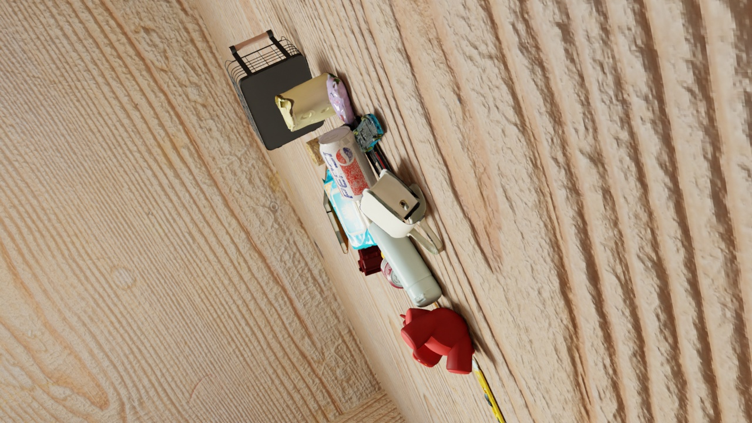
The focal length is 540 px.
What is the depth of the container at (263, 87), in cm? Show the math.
Edge pixels: (254, 37), (299, 138)
Actual size ≈ 26.5 cm
Size in pixels = √((299 − 254)² + (138 − 37)²) = 111 px
Depth = focal length × actual size / size in pixels = 540 × 26.5 / 111 = 128.9 cm
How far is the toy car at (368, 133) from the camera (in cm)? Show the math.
Edge pixels: (361, 117), (376, 144)
Actual size ≈ 5.5 cm
Size in pixels = √((376 − 361)² + (144 − 117)²) = 31 px
Depth = focal length × actual size / size in pixels = 540 × 5.5 / 31 = 95.8 cm
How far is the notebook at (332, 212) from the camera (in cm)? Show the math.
Edge pixels: (324, 180), (348, 253)
Actual size ≈ 20.0 cm
Size in pixels = √((348 − 324)² + (253 − 180)²) = 77 px
Depth = focal length × actual size / size in pixels = 540 × 20.0 / 77 = 140.3 cm
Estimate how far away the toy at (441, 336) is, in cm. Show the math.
Edge pixels: (403, 339), (471, 340)
Actual size ≈ 14.0 cm
Size in pixels = √((471 − 403)² + (340 − 339)²) = 68 px
Depth = focal length × actual size / size in pixels = 540 × 14.0 / 68 = 111.2 cm
